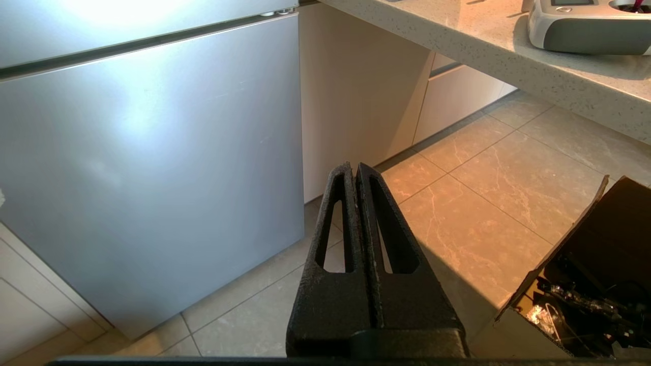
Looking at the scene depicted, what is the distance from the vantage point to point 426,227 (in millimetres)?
1268

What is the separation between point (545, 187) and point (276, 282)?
1224 millimetres

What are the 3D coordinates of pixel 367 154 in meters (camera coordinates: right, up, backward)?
(0.173, 0.105, -1.285)

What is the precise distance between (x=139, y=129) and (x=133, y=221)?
0.219 metres

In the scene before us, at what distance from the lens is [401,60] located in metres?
1.080

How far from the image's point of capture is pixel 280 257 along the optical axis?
1.163m

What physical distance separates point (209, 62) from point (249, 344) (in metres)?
0.785

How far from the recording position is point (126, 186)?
2.133ft

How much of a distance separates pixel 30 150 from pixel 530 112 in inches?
84.89

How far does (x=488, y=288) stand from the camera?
1.094 metres

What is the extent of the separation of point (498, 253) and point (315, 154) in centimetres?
76.2

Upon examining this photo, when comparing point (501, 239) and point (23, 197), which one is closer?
point (23, 197)

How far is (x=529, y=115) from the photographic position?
184.7 cm

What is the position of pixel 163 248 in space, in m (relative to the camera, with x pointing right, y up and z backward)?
(-0.390, -0.166, -0.803)

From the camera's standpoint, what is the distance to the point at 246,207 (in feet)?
2.960

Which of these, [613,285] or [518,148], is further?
[518,148]

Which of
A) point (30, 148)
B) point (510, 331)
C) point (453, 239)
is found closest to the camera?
point (30, 148)

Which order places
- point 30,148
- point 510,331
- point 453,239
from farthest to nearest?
point 453,239
point 510,331
point 30,148

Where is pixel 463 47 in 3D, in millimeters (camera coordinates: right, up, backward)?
(197, 188, -460)

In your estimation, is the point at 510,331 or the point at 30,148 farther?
the point at 510,331

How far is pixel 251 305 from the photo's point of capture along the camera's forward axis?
1.042 meters

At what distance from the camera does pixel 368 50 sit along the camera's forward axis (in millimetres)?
957

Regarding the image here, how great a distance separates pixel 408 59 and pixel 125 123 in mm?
875
